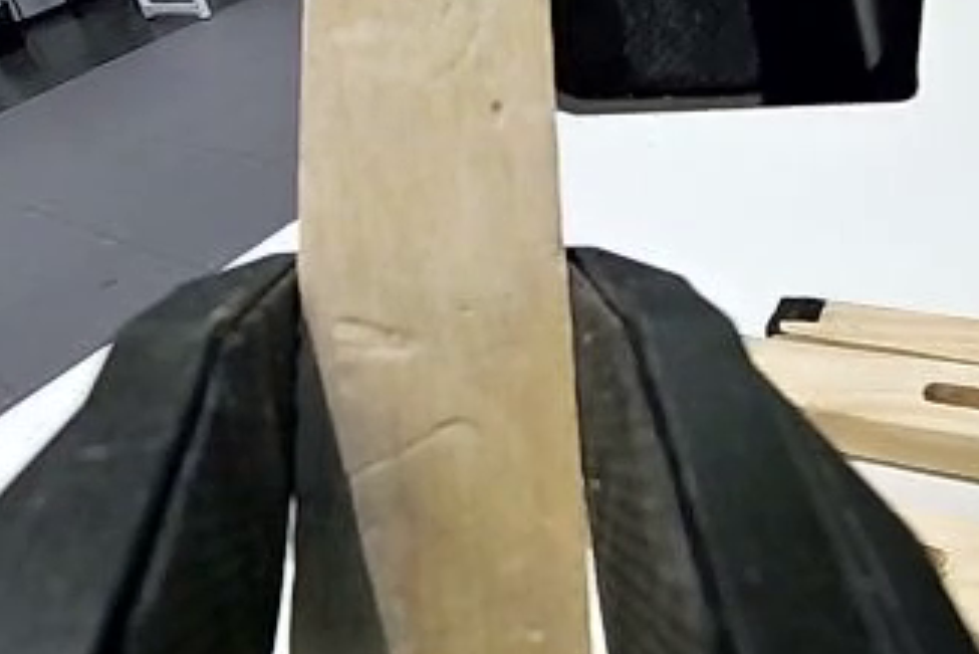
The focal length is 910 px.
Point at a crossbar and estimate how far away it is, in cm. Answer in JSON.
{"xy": [411, 70], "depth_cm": 9.9}
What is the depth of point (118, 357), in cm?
7.4
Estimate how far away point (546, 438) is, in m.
0.088
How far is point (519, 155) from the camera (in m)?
0.097
